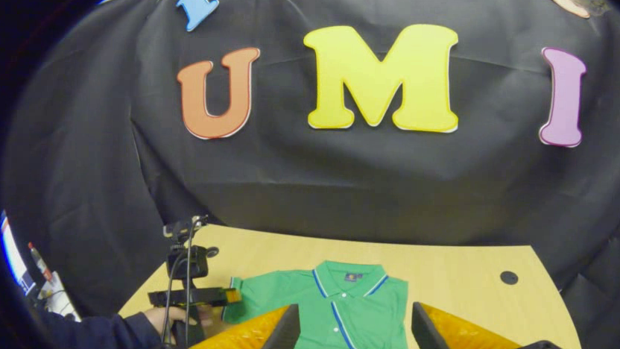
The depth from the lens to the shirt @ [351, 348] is 11.9 in.
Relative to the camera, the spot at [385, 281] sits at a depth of 18.6 in.
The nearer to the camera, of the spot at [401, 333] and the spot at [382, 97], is the spot at [401, 333].
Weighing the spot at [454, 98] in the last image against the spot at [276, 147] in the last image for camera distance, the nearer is the spot at [454, 98] in the last image.
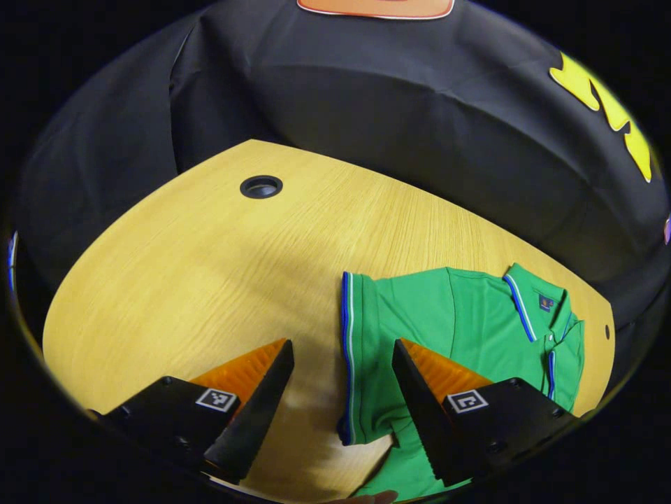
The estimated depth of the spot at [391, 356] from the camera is 5.8 in.
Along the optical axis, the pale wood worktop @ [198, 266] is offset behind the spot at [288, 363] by 2.0 in.
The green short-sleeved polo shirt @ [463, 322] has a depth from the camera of 6.9 in.
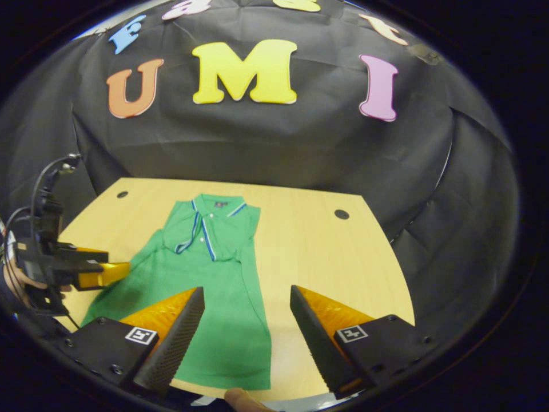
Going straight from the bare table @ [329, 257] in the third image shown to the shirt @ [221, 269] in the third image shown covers 10.3 in.
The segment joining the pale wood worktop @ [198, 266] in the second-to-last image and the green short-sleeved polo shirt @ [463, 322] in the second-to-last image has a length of 9.9 in.
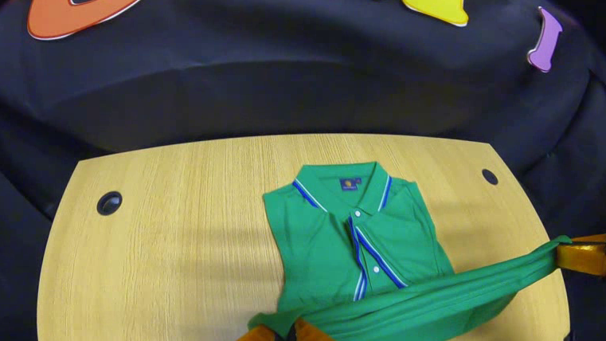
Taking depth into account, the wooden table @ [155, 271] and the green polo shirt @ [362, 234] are 12.0 in apart.
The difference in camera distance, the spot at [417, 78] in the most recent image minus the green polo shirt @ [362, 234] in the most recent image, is 3.5 in.
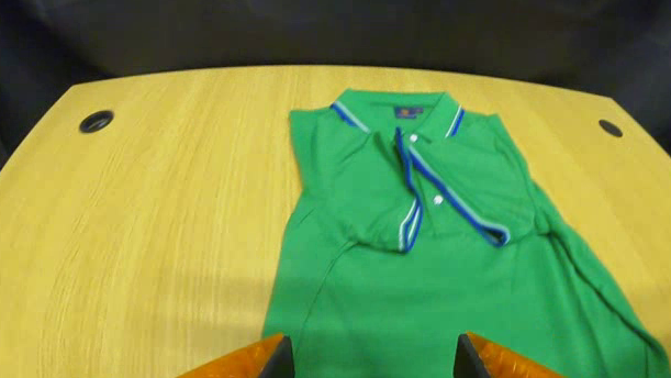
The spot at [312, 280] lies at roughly 10.1 in from the camera.
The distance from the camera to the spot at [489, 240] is 10.8 in.
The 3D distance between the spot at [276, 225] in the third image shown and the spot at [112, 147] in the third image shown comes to 31.4 in.
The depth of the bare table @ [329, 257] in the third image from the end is 16.9 in.
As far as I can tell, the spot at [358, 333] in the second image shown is 5.9 in from the camera.
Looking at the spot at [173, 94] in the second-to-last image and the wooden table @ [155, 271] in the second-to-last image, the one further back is the spot at [173, 94] in the second-to-last image.
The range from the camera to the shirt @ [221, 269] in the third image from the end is 14.0 in.
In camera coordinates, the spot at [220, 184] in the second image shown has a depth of 10.2 in.
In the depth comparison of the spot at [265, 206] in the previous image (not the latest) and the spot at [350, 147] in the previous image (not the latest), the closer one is the spot at [265, 206] in the previous image (not the latest).
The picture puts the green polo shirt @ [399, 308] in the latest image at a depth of 9.2 in.
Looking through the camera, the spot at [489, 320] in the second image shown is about 7.0 in away.
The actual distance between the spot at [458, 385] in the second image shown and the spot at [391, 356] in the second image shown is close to 3.0 in.
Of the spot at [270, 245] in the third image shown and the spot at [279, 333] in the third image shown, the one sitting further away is the spot at [270, 245] in the third image shown.
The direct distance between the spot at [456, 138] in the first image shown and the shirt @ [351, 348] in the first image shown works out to 21.1 in.
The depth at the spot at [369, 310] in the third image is 11.6 in.
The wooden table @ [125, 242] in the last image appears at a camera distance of 11.2 in.
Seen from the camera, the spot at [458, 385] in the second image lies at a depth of 3.0 in.
